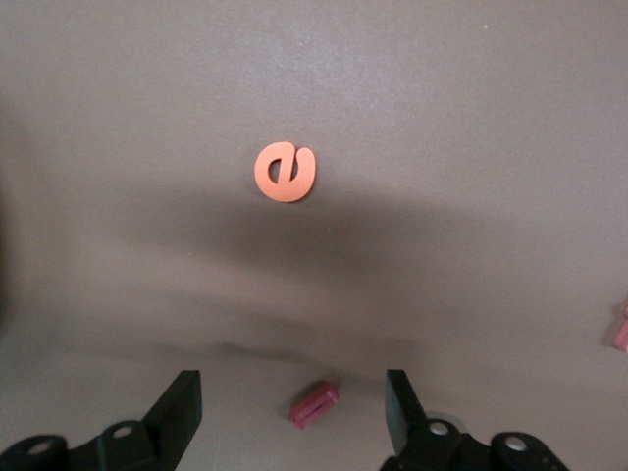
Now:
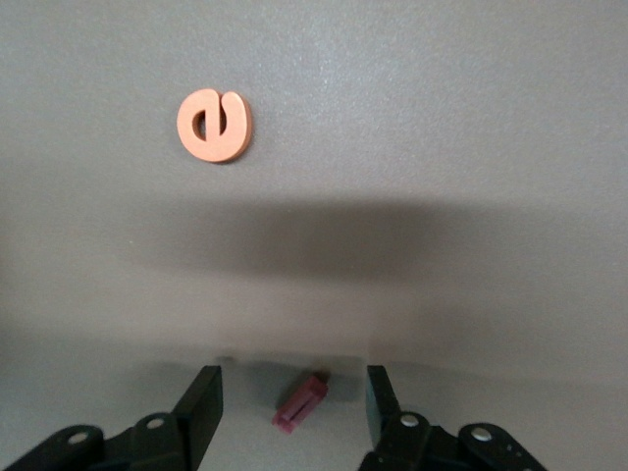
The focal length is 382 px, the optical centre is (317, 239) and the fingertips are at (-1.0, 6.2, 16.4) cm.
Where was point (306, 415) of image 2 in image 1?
[320, 414]
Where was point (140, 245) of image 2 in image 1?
[198, 256]
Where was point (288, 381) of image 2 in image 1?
[304, 384]
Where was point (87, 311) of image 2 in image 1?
[135, 303]
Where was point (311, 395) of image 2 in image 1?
[326, 400]
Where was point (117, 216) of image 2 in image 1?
[184, 231]
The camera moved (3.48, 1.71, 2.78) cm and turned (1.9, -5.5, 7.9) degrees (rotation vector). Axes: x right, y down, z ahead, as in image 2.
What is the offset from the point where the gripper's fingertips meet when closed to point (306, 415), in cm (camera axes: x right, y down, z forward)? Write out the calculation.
Same point in image 1: (320, 414)
Lens distortion: small
Corrected for the turn = (320, 414) rotated by (-1.9, 5.5, -7.9) degrees = (383, 426)
Parallax in x = 383 - 306 = 77 px
Pixels from centre = 383 - 317 = 66 px
Depth = (focal length * move right - pixels from centre * move ahead) / parallax = (382 * 3.48 - 66 * 2.78) / 77 = (1329.36 - 183.48) / 77 = 1145.88 / 77 = 14.9 cm
Right of the camera = (x - centre x) * depth / focal length = (306 - 317) * 14.9 / 382 = -0.4 cm
Down from the camera = (y - centre y) * depth / focal length = (415 - 239) * 14.9 / 382 = 6.9 cm
Offset = (right, down, depth) - fingertips = (-0.4, 6.9, 14.9) - (-1.0, 6.2, 16.4) = (0.6, 0.7, -1.5) cm
Between the fingers? yes
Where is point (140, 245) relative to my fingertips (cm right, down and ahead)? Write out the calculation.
Same point in image 1: (198, 256)
Lens distortion: small
Corrected for the turn = (198, 256) rotated by (-1.9, 5.5, -7.9) degrees = (241, 281)
Parallax in x = 241 - 140 = 101 px
Pixels from centre = 241 - 317 = -76 px
Depth = (focal length * move right - pixels from centre * move ahead) / parallax = (382 * 3.48 - (-76) * 2.78) / 101 = (1329.36 - (-211.28)) / 101 = 1540.64 / 101 = 15.3 cm
Right of the camera = (x - centre x) * depth / focal length = (140 - 317) * 15.3 / 382 = -7.1 cm
Down from the camera = (y - centre y) * depth / focal length = (245 - 239) * 15.3 / 382 = 0.2 cm
Offset = (right, down, depth) - fingertips = (-7.1, 0.2, 15.3) - (-1.0, 6.2, 16.4) = (-6.1, -6.0, -1.1) cm
Between the fingers? no
